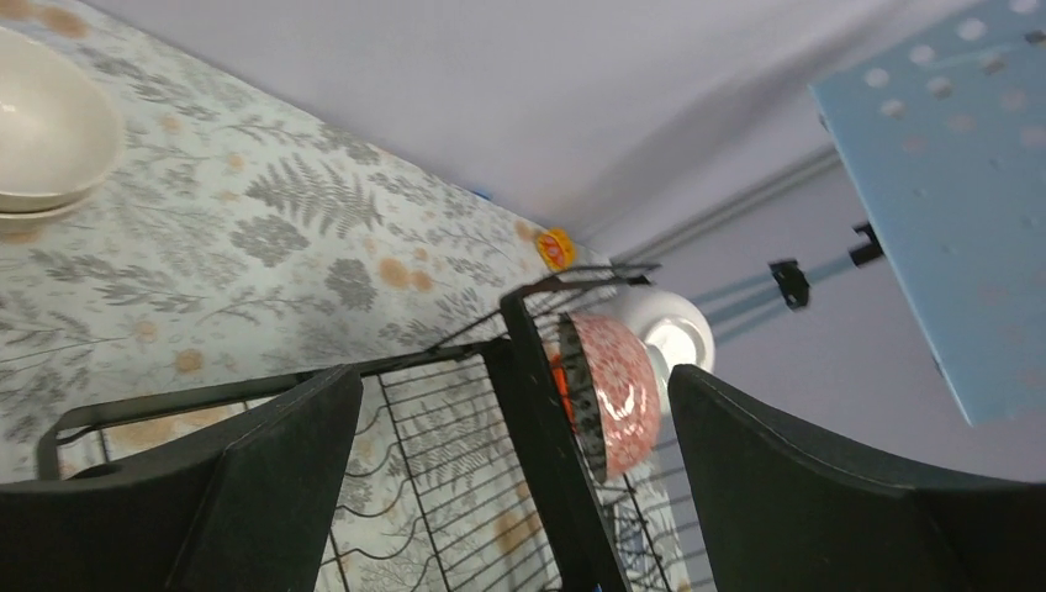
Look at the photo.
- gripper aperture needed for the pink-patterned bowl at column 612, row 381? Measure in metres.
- A gripper closing on the pink-patterned bowl at column 612, row 381 needs an opening of about 0.054 metres.
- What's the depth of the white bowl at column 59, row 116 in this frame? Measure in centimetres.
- Relative to the camera, the white bowl at column 59, row 116 sits at a depth of 34.1 centimetres.
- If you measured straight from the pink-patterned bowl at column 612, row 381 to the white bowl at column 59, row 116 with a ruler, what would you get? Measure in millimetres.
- Measured in 3D, the distance from the pink-patterned bowl at column 612, row 381 to the white bowl at column 59, row 116 is 391 millimetres.
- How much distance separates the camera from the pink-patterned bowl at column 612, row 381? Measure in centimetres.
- From the viewpoint of this photo, the pink-patterned bowl at column 612, row 381 is 30.4 centimetres away.
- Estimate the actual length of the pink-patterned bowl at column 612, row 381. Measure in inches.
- Along its longest axis, the pink-patterned bowl at column 612, row 381 measures 3.7 inches.
